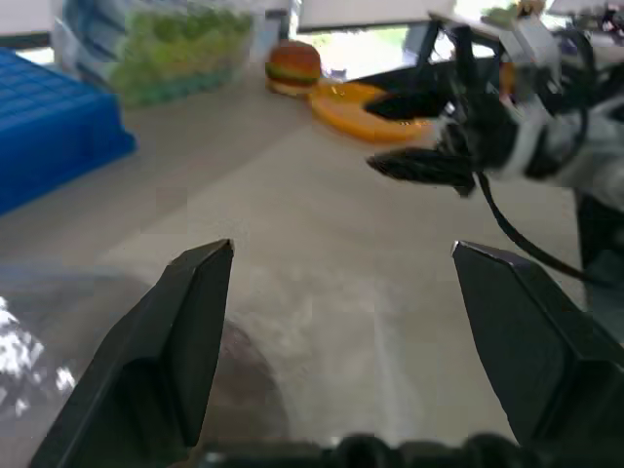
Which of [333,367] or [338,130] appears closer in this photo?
[333,367]

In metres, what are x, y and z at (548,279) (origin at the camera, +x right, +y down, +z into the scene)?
(0.047, 0.009, 0.075)

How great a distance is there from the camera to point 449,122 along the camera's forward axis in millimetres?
309

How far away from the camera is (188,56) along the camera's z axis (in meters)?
0.507

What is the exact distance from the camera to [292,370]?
0.757 feet

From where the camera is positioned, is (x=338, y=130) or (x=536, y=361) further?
(x=338, y=130)

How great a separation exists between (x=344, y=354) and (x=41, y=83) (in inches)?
14.86

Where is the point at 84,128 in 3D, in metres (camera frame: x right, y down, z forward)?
(-0.212, -0.100, 0.355)

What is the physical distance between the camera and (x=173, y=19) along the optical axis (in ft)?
1.493

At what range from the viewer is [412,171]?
30.8 centimetres

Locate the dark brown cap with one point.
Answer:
(244, 391)

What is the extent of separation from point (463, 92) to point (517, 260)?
0.254 metres

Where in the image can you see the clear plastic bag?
(68,356)

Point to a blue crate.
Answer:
[49, 126]

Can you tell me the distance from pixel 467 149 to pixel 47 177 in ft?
1.182

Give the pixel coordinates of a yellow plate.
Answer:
(359, 109)

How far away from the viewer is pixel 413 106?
0.336 metres

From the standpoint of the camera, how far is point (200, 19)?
0.488 meters

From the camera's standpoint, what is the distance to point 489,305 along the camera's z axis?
8.5 cm

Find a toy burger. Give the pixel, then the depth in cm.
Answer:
[292,66], 60.7 cm

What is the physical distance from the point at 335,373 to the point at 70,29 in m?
0.472

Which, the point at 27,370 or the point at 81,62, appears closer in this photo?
the point at 27,370

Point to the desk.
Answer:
(292, 206)
